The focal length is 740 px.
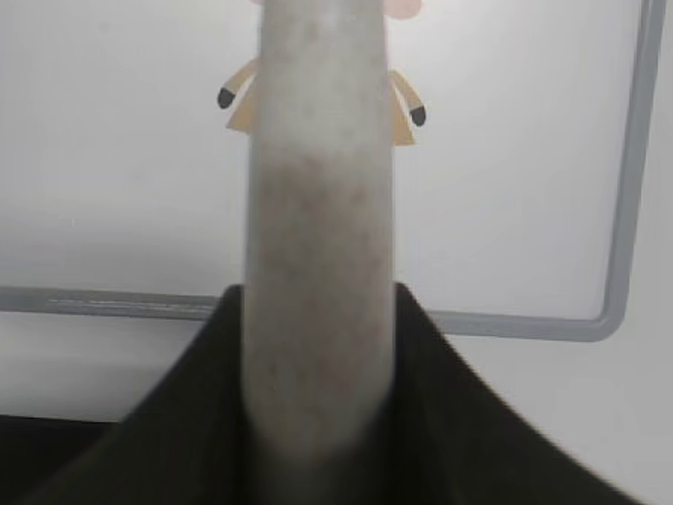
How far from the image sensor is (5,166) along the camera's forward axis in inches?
9.18

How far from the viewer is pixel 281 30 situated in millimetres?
79

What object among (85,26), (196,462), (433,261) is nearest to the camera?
(196,462)

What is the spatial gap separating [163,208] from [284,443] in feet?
0.543

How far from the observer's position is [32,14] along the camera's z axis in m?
0.225

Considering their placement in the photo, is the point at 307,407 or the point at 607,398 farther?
the point at 607,398

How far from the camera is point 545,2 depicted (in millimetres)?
235

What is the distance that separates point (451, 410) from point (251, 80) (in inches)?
6.75

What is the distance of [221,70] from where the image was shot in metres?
0.232

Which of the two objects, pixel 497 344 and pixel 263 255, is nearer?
pixel 263 255

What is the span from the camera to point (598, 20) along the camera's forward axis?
238mm

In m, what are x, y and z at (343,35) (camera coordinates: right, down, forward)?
(0.001, -0.024, 0.080)

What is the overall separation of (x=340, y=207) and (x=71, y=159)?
0.177 m

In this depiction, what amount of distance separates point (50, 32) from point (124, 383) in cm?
11.7

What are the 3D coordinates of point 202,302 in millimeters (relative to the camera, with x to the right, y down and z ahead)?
(-44, 16, 246)

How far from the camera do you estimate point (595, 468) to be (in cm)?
27.1

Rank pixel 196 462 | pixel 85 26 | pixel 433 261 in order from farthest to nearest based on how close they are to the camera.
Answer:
pixel 433 261, pixel 85 26, pixel 196 462

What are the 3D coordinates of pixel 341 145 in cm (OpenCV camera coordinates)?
(0.1, -1.2, 8.0)

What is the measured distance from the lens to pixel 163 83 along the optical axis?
23.2cm

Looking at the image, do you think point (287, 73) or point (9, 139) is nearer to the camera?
point (287, 73)

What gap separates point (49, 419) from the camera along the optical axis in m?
0.253

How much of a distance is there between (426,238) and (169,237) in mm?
85

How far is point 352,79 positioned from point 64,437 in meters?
0.211
